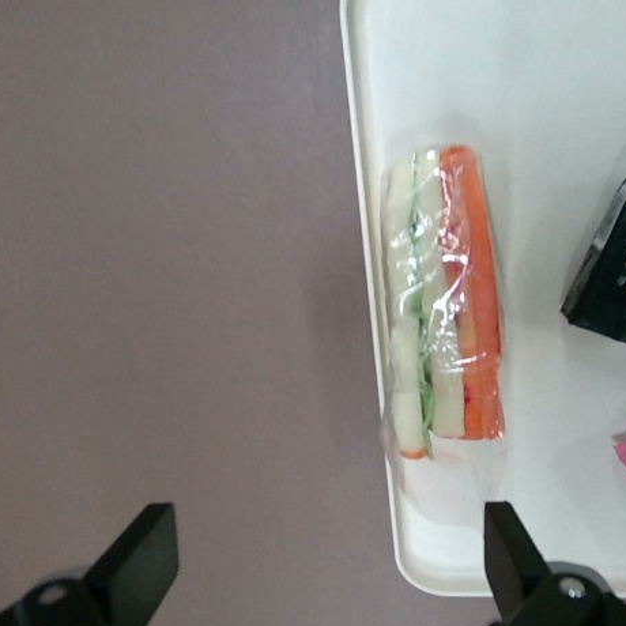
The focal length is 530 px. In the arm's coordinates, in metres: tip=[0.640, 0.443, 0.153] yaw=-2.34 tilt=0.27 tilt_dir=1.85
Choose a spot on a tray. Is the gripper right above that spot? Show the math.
Tray: pixel (539, 110)
Spot straight below the gripper: (388, 326)
Offset right in the image ≈ 0.073 m
Offset up in the image ≈ 0.111 m
Image right, in the arm's axes = (cos(yaw), sin(yaw)) = (cos(-2.34), sin(-2.34)) = (-0.696, -0.718)
Image up, in the arm's axes = (-sin(yaw), cos(yaw)) = (0.718, -0.696)
Move = offset right × image right + offset up × image up = 0.073 × (-0.696, -0.718) + 0.111 × (0.718, -0.696) = (0.029, -0.130) m
Goal = tip + move = (0.640, 0.443) + (0.029, -0.130) = (0.669, 0.313) m
Distance to move = √(0.029² + (-0.130)²) = 0.133 m
Lined up (within 0.02 m)? 0.133 ≥ 0.02, so no
